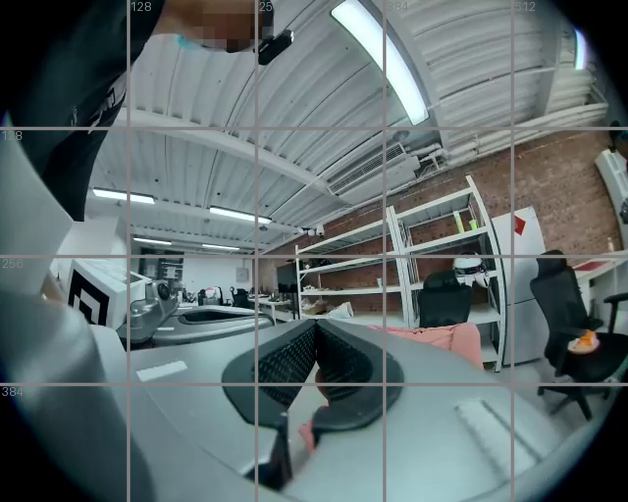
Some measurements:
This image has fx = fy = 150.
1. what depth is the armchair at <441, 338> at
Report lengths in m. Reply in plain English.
Around 0.55 metres.
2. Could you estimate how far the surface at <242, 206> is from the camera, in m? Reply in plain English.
Close to 3.07 metres.
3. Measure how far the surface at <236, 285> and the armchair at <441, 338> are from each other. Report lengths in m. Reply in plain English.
They're about 6.96 metres apart.
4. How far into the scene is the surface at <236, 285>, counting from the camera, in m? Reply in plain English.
That's 6.05 metres.
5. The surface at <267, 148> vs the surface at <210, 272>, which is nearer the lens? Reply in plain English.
The surface at <267, 148>.
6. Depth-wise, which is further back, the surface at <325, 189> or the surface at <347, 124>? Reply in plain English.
The surface at <325, 189> lies farther out.
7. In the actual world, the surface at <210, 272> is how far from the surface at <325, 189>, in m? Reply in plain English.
5.80 metres
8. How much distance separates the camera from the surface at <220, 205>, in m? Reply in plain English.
The camera is 2.88 metres from the surface at <220, 205>.
